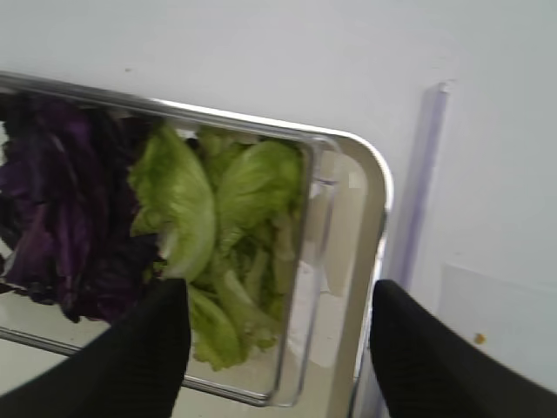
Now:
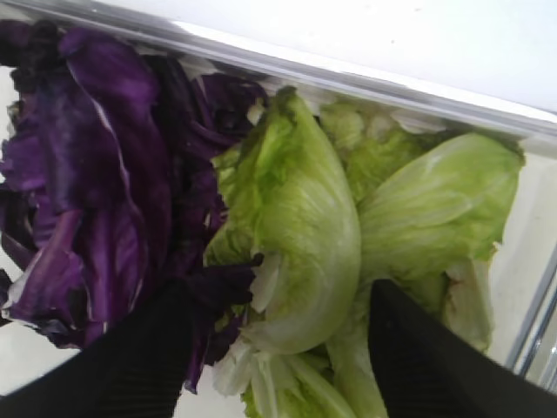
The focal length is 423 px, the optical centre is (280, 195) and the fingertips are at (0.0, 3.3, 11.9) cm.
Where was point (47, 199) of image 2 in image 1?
[28, 202]
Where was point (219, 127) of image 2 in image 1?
[134, 149]
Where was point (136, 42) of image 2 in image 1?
[78, 102]
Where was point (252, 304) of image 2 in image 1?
[159, 253]
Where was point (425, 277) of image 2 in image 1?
[257, 226]
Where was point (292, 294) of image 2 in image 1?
[182, 244]
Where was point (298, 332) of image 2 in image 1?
[188, 267]
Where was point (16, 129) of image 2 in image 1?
[7, 158]
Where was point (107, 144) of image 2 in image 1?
[62, 160]
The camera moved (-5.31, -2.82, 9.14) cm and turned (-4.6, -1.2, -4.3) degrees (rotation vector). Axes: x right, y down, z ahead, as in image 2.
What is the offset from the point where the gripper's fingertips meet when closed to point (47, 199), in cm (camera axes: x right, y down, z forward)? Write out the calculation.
In image 1: (28, 202)
Lens distortion: small
Without the rotation = (28, 202) rotated by (4.6, 1.2, 4.3) degrees = (40, 150)
Shift in y = 150 − 199 = -49 px
Pixels from centre = 150 − 195 = -45 px
Depth = (focal length × move down − pixels from centre × move ahead) ÷ shift = (423 × (-2.82) − (-45) × 9.14) ÷ (-49) = (-1192.86 − (-411.3)) ÷ (-49) = -781.56 ÷ (-49) = 16.0 cm
Right of the camera = (x − centre x) × depth ÷ focal length = (47 − 280) × 16.0 ÷ 423 = -8.8 cm
Down from the camera = (y − centre y) × depth ÷ focal length = (199 − 195) × 16.0 ÷ 423 = 0.2 cm
From the fingertips = (right, down, depth) − fingertips = (-8.8, 0.2, 16.0) − (0.0, 3.3, 11.9) = (-8.8, -3.1, 4.1) cm
Would the fingertips close on that exact spot? no
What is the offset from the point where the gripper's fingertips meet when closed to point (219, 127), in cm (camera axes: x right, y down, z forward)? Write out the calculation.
In image 1: (134, 149)
Lens distortion: small
Without the rotation = (134, 149) rotated by (4.6, 1.2, 4.3) degrees = (147, 104)
Shift in x = 147 − 219 = -72 px
Pixels from centre = 147 − 280 = -133 px
Depth = (focal length × move right − pixels from centre × move ahead) ÷ shift = (423 × (-5.31) − (-133) × 9.14) ÷ (-72) = (-2246.13 − (-1215.62)) ÷ (-72) = -1030.51 ÷ (-72) = 14.3 cm
Right of the camera = (x − centre x) × depth ÷ focal length = (219 − 280) × 14.3 ÷ 423 = -2.1 cm
Down from the camera = (y − centre y) × depth ÷ focal length = (127 − 195) × 14.3 ÷ 423 = -2.3 cm
From the fingertips = (right, down, depth) − fingertips = (-2.1, -2.3, 14.3) − (0.0, 3.3, 11.9) = (-2.1, -5.6, 2.4) cm
Would the fingertips close on that exact spot? no
